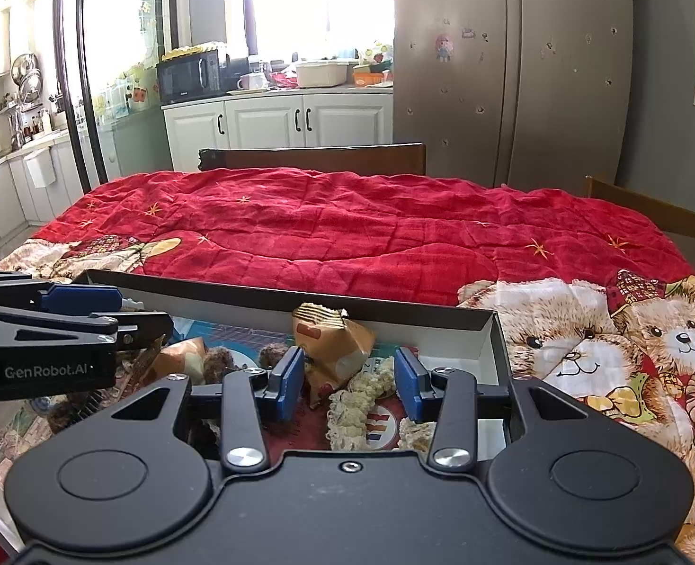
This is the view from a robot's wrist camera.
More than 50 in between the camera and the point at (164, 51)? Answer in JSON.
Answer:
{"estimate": true}
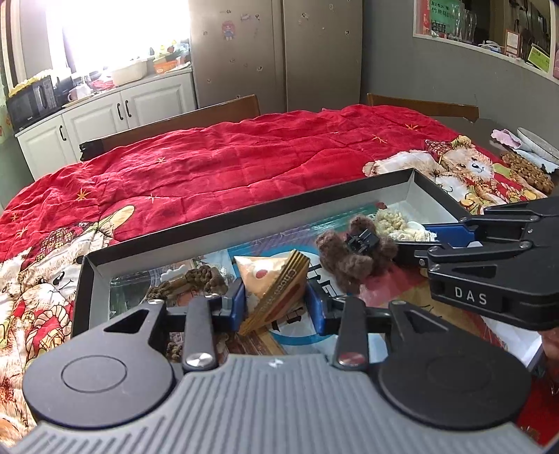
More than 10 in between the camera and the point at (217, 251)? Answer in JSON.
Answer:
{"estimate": false}
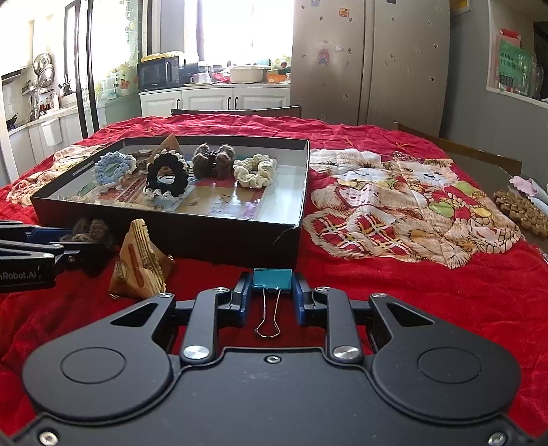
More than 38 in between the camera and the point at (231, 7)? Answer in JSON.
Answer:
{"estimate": true}
